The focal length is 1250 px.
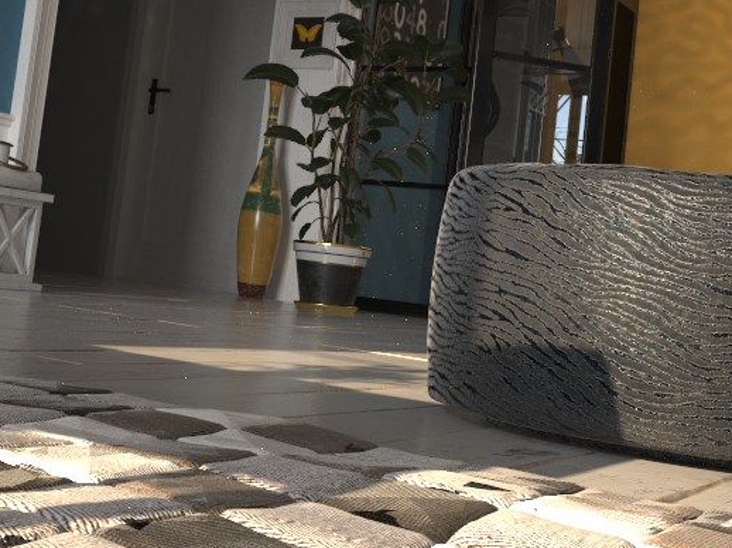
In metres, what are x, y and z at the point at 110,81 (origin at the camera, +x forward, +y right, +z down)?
(7.26, -1.49, -1.13)

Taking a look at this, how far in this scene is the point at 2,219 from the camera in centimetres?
400

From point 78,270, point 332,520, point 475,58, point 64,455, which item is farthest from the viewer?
point 78,270

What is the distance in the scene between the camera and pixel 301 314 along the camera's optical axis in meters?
4.86

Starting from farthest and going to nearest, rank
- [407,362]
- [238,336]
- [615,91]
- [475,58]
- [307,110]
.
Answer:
[615,91], [307,110], [475,58], [238,336], [407,362]

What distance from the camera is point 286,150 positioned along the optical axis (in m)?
6.32

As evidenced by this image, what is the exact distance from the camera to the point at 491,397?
1547 mm

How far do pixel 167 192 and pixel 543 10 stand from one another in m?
2.61

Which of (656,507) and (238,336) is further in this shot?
(238,336)

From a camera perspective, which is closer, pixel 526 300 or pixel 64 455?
pixel 64 455

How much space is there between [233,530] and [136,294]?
4221 millimetres

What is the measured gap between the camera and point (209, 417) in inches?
47.0

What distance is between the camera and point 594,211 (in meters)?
1.46

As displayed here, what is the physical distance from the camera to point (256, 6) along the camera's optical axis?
692 cm

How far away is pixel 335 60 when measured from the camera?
6203 millimetres

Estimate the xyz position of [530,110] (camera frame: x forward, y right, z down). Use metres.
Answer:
(5.56, 0.74, -0.73)

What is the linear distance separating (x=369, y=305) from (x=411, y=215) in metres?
0.49

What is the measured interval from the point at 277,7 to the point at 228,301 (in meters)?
1.88

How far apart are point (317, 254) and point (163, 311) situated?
1721 millimetres

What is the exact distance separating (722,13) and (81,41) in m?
4.11

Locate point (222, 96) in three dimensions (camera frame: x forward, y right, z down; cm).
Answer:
(700, -81, -100)

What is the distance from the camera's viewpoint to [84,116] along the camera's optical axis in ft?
24.1

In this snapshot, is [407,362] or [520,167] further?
[407,362]
